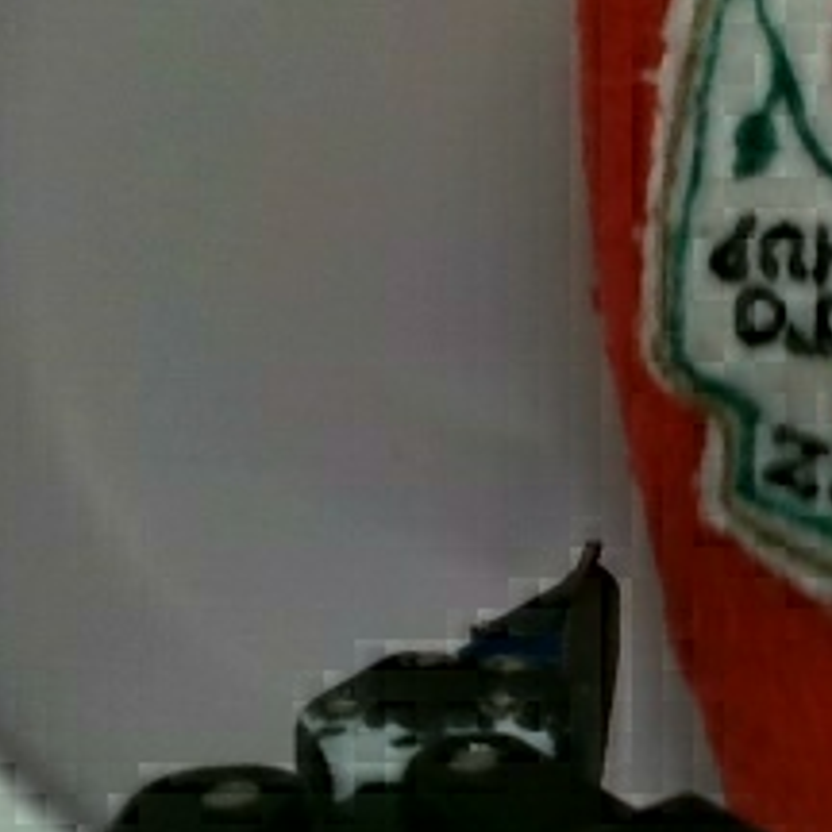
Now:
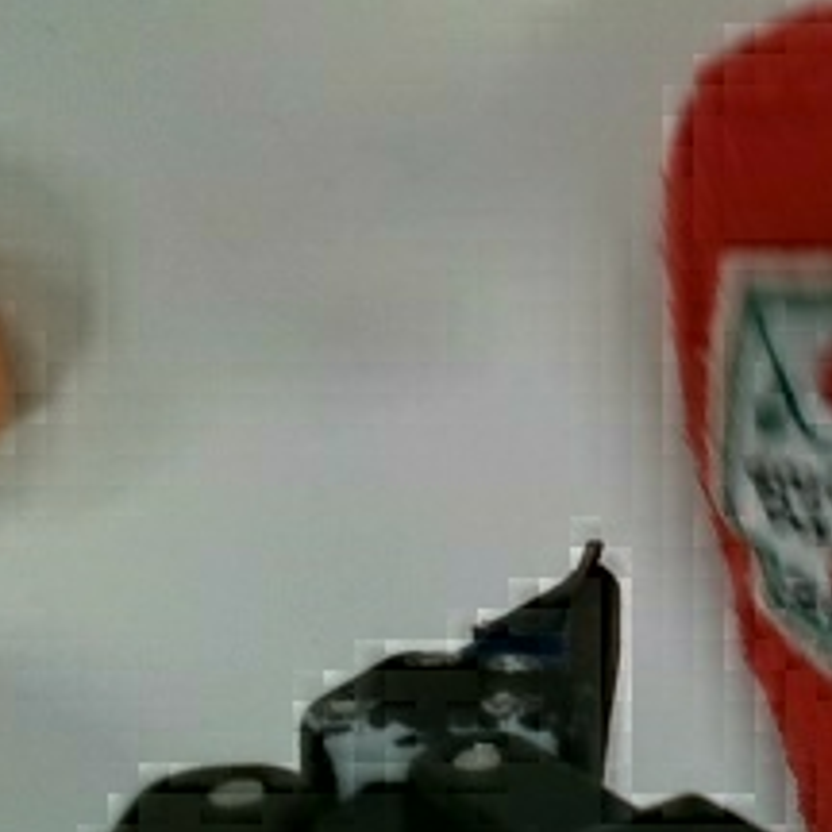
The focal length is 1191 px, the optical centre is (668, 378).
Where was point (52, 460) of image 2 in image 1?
out of view
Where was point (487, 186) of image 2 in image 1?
out of view
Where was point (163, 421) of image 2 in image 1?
out of view
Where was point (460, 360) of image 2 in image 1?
out of view
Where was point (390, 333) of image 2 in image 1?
out of view
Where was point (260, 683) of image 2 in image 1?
out of view
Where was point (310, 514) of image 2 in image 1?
out of view
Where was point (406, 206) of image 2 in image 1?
out of view
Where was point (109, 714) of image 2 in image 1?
out of view
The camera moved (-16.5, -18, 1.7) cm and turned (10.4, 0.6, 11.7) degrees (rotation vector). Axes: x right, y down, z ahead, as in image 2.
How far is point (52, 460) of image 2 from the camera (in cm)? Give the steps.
Same point in image 1: out of view, so can't triangulate
Depth by eye ≈ 24.5 cm
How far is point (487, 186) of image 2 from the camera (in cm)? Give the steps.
Same point in image 1: out of view, so can't triangulate
Depth by eye ≈ 23.7 cm
